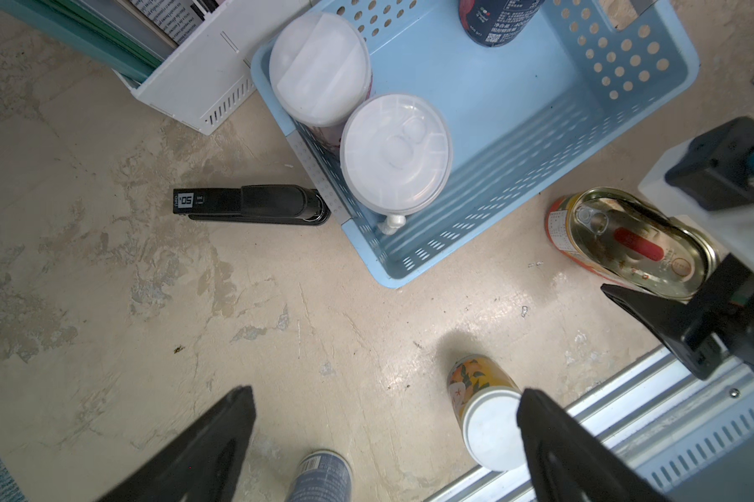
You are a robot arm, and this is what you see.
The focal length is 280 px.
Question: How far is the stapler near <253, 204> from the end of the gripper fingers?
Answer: About 21.5 cm.

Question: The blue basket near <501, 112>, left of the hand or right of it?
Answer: My answer: right.

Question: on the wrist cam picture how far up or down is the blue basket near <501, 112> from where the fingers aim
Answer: 7.0 cm up.

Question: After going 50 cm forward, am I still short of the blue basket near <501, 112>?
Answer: No

